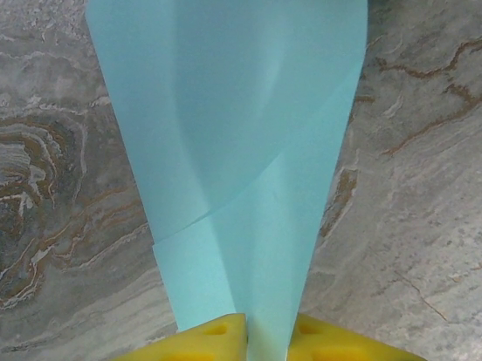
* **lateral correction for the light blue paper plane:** left
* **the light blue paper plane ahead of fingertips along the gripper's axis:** 6.2 cm
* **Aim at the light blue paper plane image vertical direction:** up
